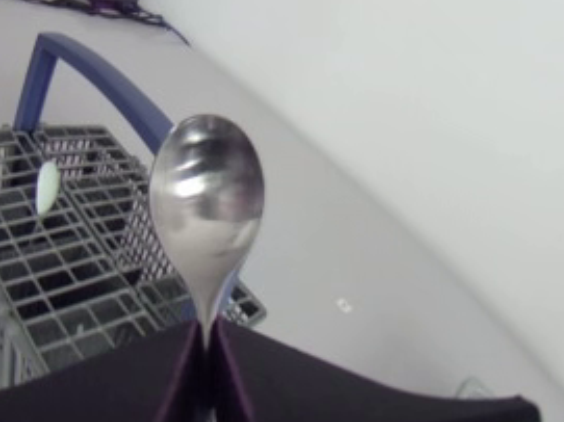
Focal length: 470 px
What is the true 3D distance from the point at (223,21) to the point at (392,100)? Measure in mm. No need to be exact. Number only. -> 423
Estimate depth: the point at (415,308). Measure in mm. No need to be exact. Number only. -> 602
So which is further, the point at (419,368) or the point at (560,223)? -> point at (560,223)
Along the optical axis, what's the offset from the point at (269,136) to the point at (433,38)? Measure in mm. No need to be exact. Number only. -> -118
